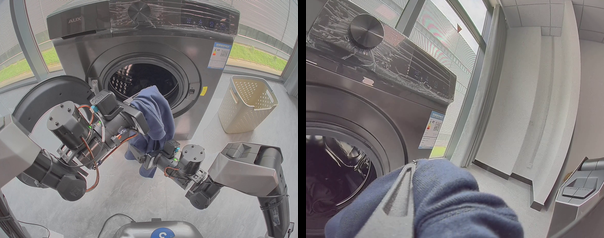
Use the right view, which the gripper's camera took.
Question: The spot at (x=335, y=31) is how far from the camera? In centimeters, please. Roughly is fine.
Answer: Approximately 11 cm.

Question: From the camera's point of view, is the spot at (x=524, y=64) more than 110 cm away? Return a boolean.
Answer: True

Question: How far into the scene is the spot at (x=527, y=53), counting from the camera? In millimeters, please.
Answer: Approximately 2334 mm.

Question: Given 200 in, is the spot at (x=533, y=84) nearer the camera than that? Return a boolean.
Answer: True

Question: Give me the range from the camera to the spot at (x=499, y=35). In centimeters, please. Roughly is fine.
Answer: Approximately 213 cm.

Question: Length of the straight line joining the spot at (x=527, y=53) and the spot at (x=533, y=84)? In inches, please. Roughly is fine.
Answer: Approximately 25 in.

